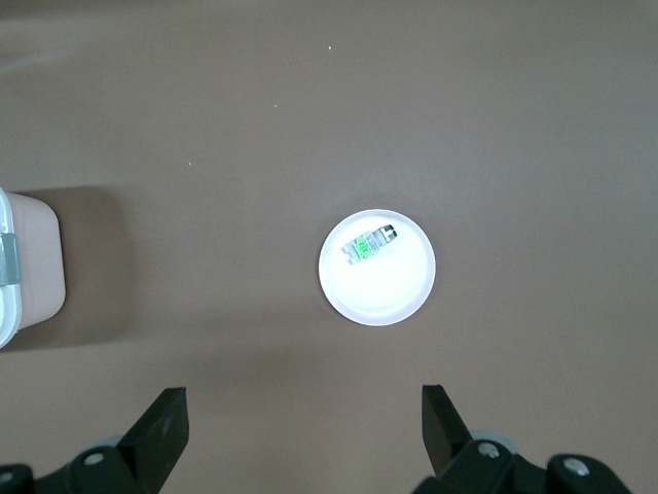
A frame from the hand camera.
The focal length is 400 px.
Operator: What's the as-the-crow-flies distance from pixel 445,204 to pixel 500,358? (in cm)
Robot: About 26.8cm
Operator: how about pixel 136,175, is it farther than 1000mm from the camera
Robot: No
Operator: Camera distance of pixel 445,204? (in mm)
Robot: About 644mm
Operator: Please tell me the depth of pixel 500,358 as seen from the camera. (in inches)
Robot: About 25.5in
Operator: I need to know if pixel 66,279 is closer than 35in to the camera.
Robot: Yes
